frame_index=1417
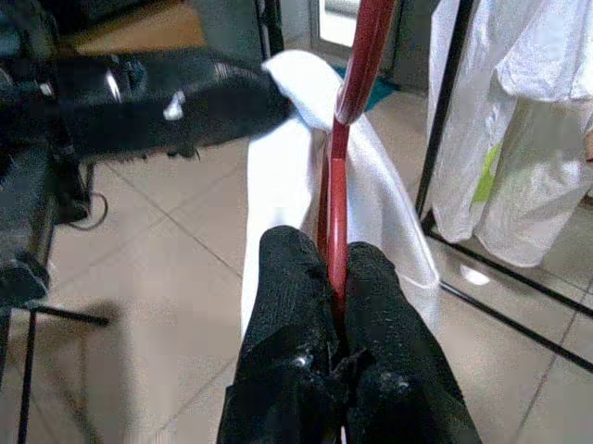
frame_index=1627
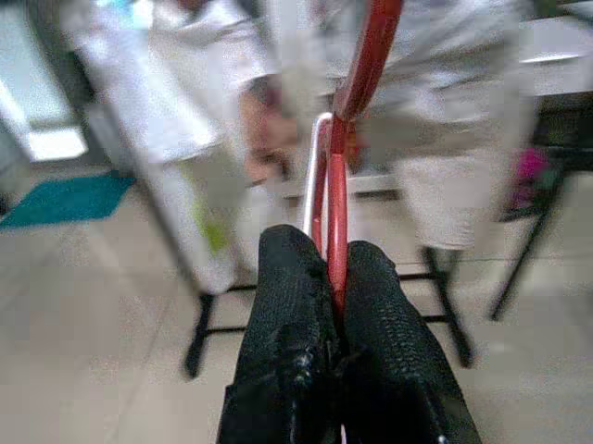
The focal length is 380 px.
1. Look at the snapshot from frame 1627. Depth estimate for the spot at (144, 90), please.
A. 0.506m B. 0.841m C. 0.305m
A
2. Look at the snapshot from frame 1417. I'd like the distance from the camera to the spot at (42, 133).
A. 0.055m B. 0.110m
B
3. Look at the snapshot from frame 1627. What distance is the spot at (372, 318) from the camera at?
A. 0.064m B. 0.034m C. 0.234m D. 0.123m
A
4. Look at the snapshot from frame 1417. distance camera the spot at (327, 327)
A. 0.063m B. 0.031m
A
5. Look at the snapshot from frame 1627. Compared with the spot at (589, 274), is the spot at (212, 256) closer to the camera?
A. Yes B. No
A
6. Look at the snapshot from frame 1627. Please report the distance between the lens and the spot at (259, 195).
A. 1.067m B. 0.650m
B
